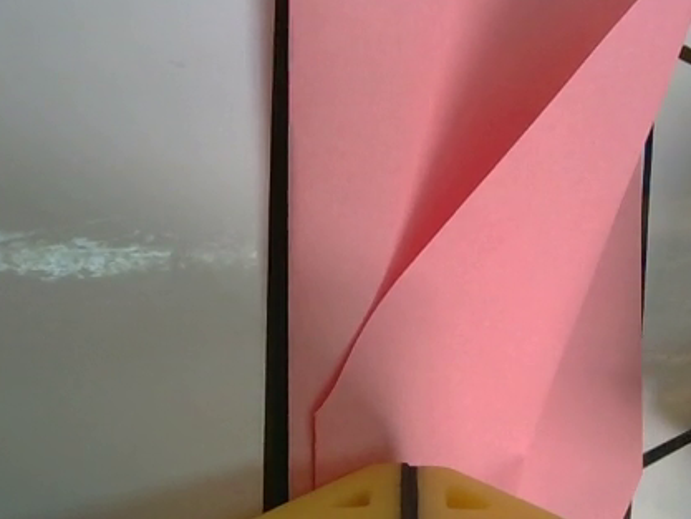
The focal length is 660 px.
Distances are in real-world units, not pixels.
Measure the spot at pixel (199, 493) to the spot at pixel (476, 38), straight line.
7.2 cm
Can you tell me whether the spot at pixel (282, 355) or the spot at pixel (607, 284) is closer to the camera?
The spot at pixel (282, 355)
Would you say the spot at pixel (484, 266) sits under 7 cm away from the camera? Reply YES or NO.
NO
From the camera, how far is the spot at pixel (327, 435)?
8.6 cm
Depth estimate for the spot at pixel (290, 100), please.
8.0 cm
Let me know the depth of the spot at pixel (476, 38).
9.6 cm
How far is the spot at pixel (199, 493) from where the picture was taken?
7.6 cm
